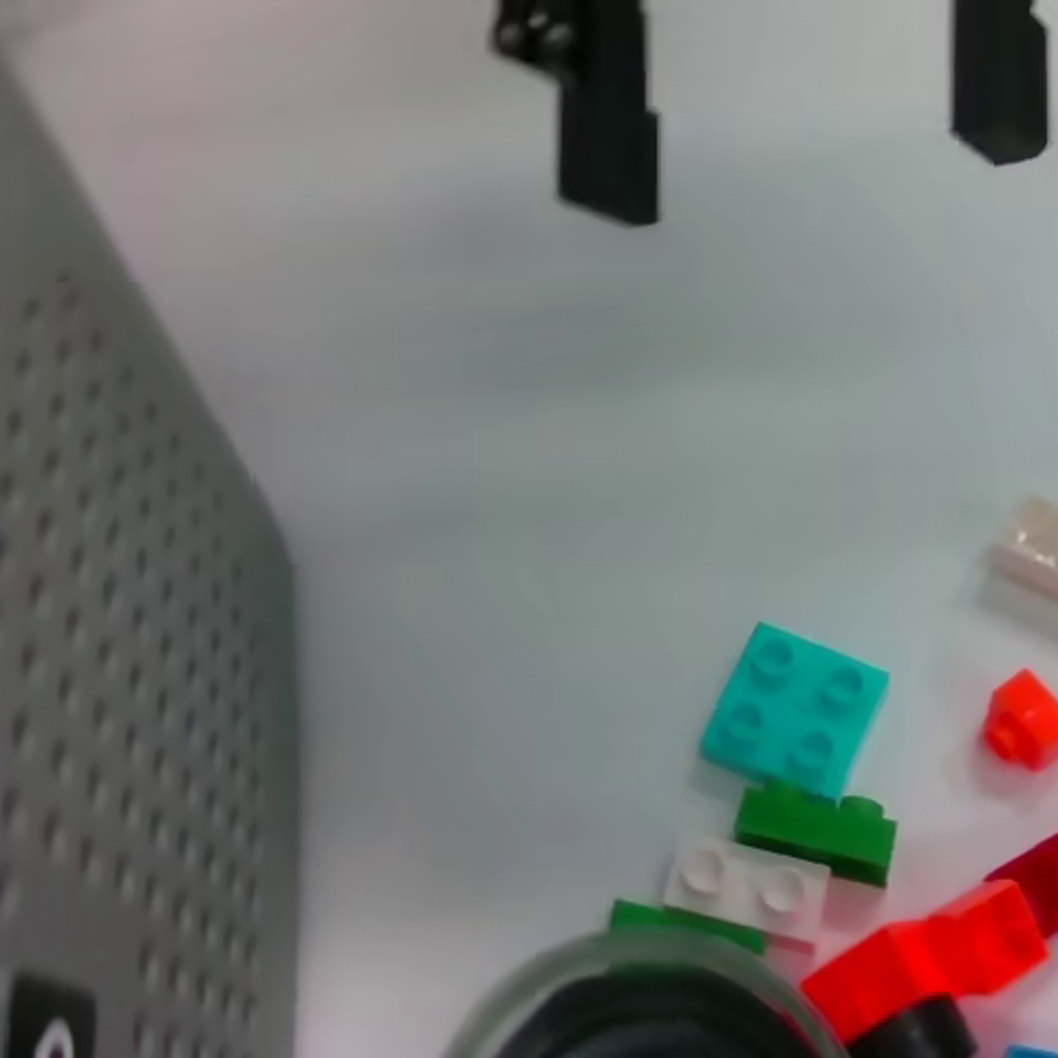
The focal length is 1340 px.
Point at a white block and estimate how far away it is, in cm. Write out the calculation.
Pixel: (724, 880)
Endpoints: (674, 868), (820, 908)
Size in the image = sqrt((820 - 674)^2 + (908 - 868)^2) = 151 px
Actual size: about 2.9 cm
Distance = focal length * actual size / size in the image = 1340 * 2.9 / 151 = 25.7 cm
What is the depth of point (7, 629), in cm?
17.3
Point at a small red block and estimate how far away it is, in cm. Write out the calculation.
Pixel: (1026, 728)
Endpoints: (995, 693), (1057, 759)
Size in the image = sqrt((1057 - 995)^2 + (759 - 693)^2) = 91 px
Actual size: about 1.8 cm
Distance = focal length * actual size / size in the image = 1340 * 1.8 / 91 = 26.5 cm
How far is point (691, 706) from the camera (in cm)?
29.2
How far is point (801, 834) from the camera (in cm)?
26.3
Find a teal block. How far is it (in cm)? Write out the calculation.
Pixel: (796, 706)
Endpoints: (726, 686), (860, 743)
Size in the image = sqrt((860 - 726)^2 + (743 - 686)^2) = 146 px
Actual size: about 3.0 cm
Distance = focal length * actual size / size in the image = 1340 * 3.0 / 146 = 27.5 cm
